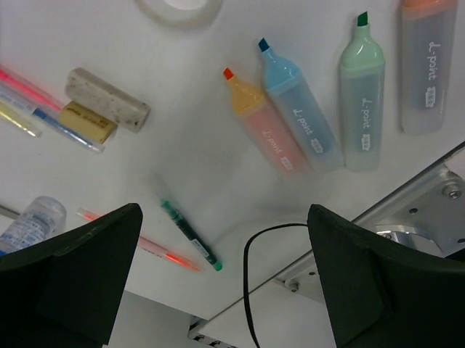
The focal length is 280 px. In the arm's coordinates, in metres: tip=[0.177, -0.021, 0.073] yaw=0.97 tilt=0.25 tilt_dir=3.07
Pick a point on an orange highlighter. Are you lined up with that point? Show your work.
Orange highlighter: pixel (260, 119)
Where the gripper would land: (239, 136)
Gap right in the picture: about 0.015 m
Gap up in the picture: about 0.017 m
Picture right, in the arm's axes = (cos(yaw), sin(yaw)) = (cos(0.97), sin(0.97)) = (0.565, 0.825)
Picture up, in the arm's axes = (-sin(yaw), cos(yaw)) = (-0.825, 0.565)
Move = gap right * picture right + gap up * picture up = 0.015 * (0.565, 0.825) + 0.017 * (-0.825, 0.565) = (-0.006, 0.022) m
Goal = tip + move = (0.177, -0.021) + (-0.006, 0.022) = (0.171, 0.001) m
Distance to move = sqrt((-0.006)^2 + 0.022^2) = 0.023 m
Lined up (within 0.02 m)? 0.023 >= 0.02, so no
